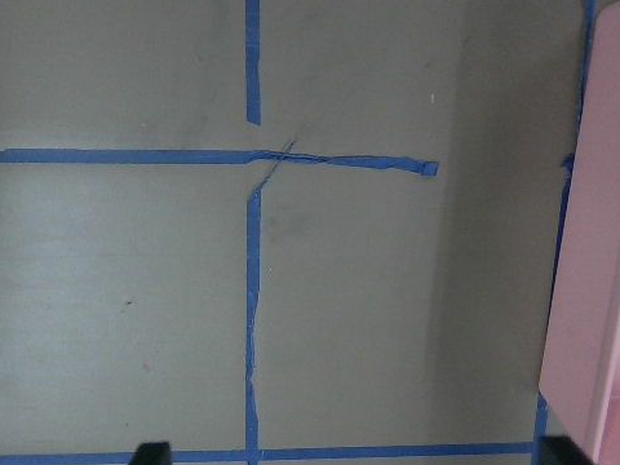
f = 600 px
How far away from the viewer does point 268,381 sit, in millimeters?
465

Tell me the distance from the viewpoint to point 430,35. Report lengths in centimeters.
42.2

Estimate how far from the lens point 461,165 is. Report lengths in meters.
0.443

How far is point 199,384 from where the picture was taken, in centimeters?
46.1

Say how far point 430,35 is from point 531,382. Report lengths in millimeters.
282

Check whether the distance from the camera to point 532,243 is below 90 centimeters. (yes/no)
Yes.

